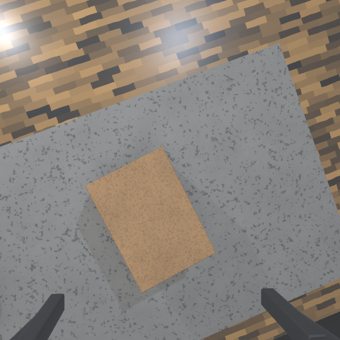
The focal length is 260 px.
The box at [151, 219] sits 18 centimeters from the gripper's fingertips.
